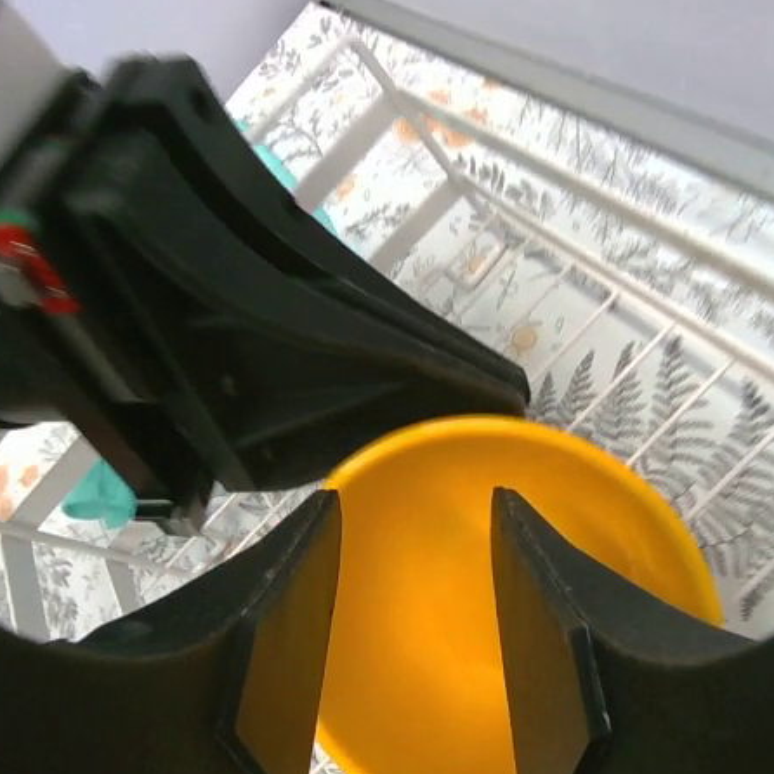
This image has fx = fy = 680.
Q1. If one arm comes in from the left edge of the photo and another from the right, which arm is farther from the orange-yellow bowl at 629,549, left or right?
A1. Left

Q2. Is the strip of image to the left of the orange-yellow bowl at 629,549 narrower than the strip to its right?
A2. No

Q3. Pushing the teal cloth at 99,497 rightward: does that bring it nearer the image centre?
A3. Yes

